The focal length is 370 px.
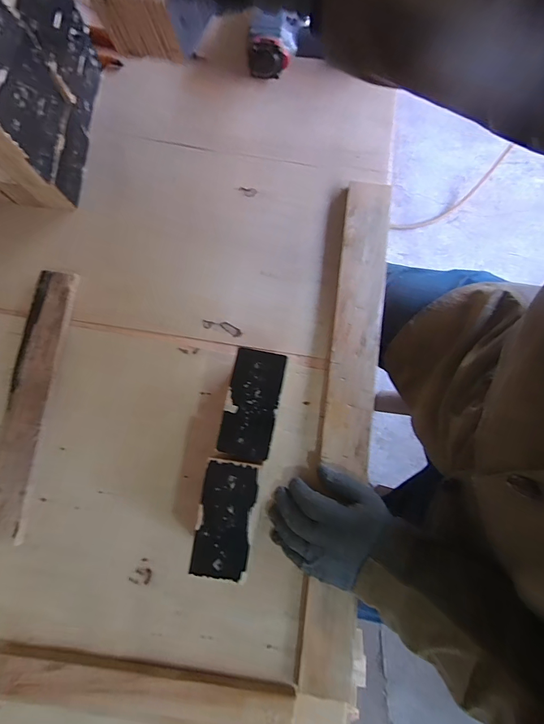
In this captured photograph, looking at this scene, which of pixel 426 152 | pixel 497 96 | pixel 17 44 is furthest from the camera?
pixel 426 152

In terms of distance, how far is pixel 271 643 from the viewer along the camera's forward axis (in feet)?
1.46

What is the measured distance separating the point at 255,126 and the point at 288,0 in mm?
193

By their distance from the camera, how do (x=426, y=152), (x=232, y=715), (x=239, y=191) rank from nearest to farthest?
(x=232, y=715) < (x=239, y=191) < (x=426, y=152)

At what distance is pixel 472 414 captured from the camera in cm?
43.7

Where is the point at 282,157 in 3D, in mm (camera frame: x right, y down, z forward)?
(16, -308, 554)

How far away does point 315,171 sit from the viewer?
1.820 ft

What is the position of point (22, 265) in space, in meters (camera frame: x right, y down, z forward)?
(-0.355, -0.137, 0.524)

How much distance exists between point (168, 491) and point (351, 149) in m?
0.55

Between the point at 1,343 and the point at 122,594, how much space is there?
37.0 centimetres

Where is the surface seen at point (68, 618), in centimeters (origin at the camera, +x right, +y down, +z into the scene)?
(-25.0, 31.5, 45.2)

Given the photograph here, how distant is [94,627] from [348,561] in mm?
324

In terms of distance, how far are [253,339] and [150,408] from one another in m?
0.17

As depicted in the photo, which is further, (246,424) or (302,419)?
(302,419)

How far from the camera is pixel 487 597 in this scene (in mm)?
367

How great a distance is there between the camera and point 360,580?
15.57 inches

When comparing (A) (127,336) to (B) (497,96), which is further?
(A) (127,336)

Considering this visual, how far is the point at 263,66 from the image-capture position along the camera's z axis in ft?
1.80

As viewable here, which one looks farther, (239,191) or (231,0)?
(239,191)

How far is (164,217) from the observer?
21.01 inches

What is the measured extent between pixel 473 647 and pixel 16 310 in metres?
0.66

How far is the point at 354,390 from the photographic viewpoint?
1.580 ft

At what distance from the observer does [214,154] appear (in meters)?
0.56
